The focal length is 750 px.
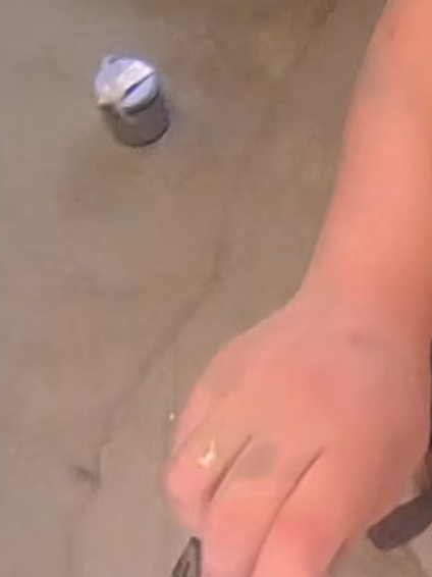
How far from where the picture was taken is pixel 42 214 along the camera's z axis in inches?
68.42

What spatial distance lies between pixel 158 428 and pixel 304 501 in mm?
1310

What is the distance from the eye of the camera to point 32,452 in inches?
61.25

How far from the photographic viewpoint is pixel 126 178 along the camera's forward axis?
1.741 m

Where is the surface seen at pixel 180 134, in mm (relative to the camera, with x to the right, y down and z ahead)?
(-80, -364, 1757)

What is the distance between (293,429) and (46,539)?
4.430ft

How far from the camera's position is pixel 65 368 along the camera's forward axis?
5.235ft

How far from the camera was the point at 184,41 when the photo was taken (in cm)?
183.0

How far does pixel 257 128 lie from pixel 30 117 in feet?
1.766

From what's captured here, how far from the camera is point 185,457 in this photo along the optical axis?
0.270 metres

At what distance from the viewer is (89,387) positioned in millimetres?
1578

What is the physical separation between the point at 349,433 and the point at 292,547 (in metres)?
0.040

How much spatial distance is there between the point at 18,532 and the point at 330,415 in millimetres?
1369

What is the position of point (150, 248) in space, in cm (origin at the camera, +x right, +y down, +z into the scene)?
(-13.8, -9.1, 166.6)

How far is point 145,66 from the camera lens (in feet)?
5.374

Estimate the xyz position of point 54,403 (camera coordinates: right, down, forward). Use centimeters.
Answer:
(-31.1, 22.0, 158.0)

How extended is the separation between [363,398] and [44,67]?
1.741 m

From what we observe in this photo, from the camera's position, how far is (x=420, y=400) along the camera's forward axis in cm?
27.3
